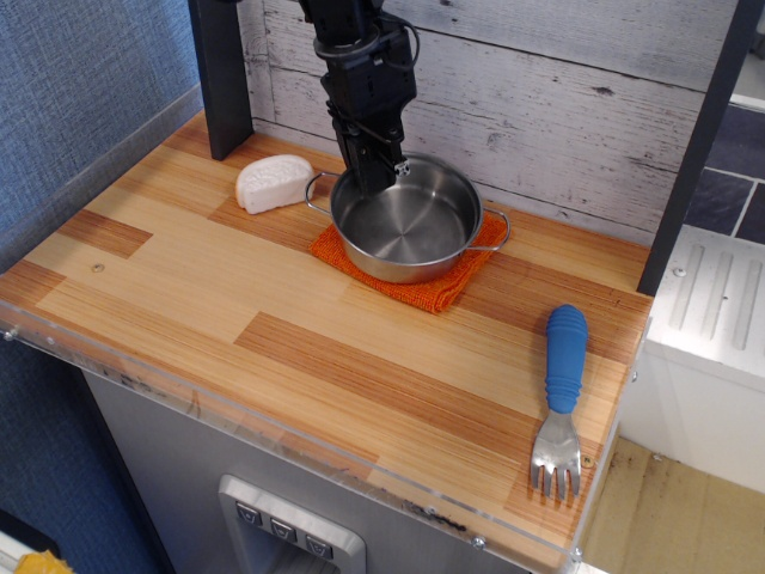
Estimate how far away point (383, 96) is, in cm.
44.2
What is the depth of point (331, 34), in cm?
41.2
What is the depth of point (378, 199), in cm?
48.6
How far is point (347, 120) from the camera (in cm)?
44.9
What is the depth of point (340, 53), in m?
0.410
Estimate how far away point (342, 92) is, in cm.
43.8
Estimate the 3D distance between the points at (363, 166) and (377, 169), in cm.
0.9
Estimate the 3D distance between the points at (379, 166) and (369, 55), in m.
0.070
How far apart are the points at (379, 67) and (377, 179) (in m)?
0.076
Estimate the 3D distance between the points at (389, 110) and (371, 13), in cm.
5.8
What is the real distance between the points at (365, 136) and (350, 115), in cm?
1.7
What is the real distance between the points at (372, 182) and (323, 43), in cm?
9.1
